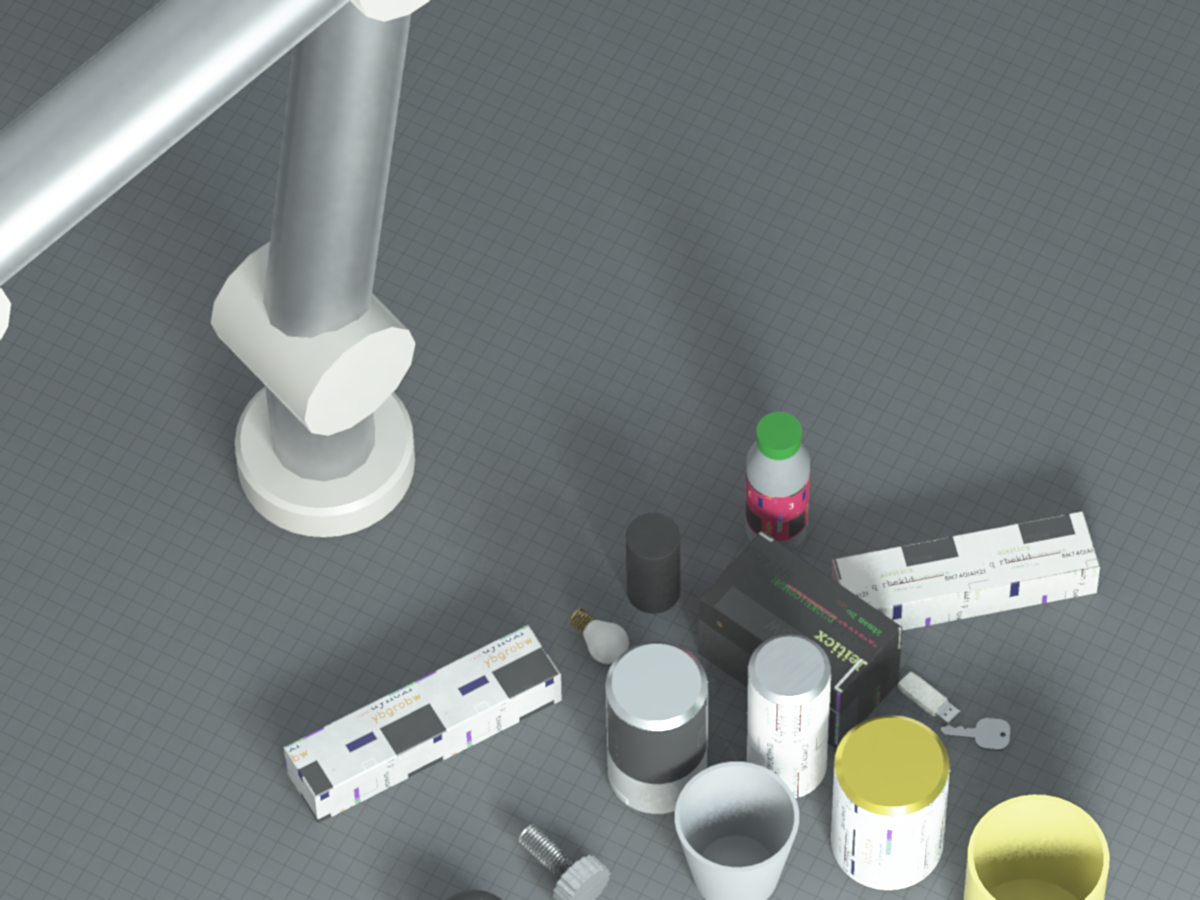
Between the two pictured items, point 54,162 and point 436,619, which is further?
point 436,619

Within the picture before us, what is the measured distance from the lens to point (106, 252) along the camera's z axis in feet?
12.750

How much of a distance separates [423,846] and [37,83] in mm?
689

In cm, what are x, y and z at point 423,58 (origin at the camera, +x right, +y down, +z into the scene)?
(-12.8, -28.3, 397.3)

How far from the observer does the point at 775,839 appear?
11.819 ft

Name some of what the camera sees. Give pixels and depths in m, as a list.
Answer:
- box (422, 723): 3.637 m
- can (889, 802): 3.518 m

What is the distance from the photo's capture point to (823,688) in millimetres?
3539

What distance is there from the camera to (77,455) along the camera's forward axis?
12.454 ft

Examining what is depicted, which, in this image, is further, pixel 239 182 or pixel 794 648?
pixel 239 182

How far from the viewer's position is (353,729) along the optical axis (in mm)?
3635

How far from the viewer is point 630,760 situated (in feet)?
11.757

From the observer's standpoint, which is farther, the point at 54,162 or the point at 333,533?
the point at 333,533

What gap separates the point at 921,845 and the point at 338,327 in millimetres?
509

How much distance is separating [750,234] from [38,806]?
0.662 m

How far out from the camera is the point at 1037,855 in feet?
11.738

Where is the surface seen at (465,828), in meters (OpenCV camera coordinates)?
(-0.089, 0.251, 3.636)

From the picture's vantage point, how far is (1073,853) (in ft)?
11.663

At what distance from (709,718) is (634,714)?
147 millimetres
